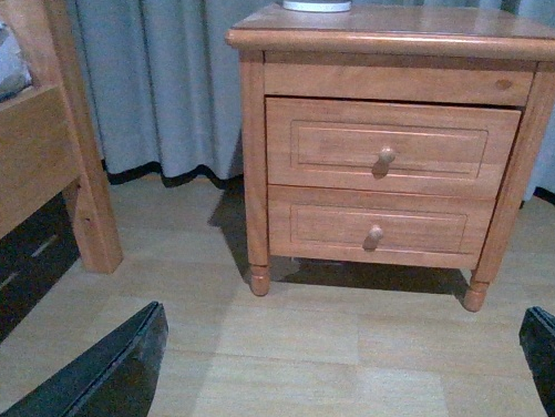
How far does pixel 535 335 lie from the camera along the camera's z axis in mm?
90

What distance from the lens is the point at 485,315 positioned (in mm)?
798

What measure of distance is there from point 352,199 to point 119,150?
71.4 cm

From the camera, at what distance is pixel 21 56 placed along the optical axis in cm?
68.2

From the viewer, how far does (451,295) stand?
85.3 centimetres

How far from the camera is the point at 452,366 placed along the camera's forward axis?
2.284 ft

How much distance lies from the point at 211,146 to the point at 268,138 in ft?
1.722

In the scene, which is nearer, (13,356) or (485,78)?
(485,78)

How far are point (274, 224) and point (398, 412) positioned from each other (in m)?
0.347

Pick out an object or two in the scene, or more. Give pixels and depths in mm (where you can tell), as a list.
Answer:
- nightstand [403,40]
- thick post [74,122]: 745 mm

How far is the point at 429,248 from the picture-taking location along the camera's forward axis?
2.366 ft

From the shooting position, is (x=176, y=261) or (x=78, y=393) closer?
(x=78, y=393)

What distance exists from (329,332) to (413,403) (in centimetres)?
18.9

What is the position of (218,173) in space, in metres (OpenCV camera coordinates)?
(-0.152, -0.090, 1.172)

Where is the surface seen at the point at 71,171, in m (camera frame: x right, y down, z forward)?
(-0.343, -0.061, 0.759)

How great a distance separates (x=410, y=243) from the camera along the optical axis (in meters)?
0.723

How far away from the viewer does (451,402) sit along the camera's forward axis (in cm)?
63.7

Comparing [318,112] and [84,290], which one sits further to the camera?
[84,290]
